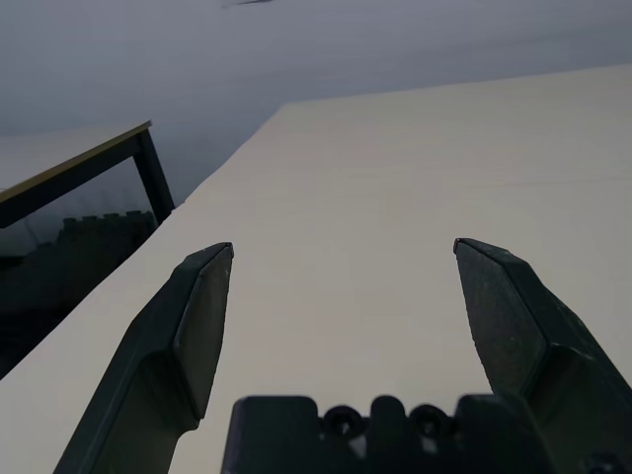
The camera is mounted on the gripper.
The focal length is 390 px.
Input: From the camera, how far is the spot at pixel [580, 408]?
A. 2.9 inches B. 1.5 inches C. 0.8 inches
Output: A
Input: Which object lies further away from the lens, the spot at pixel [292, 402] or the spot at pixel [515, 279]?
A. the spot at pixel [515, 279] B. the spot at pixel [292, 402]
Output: A
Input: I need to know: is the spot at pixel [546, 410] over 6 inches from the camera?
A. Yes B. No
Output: B
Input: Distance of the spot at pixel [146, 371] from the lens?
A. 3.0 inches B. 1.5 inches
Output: A
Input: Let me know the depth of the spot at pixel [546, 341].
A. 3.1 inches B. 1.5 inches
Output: A
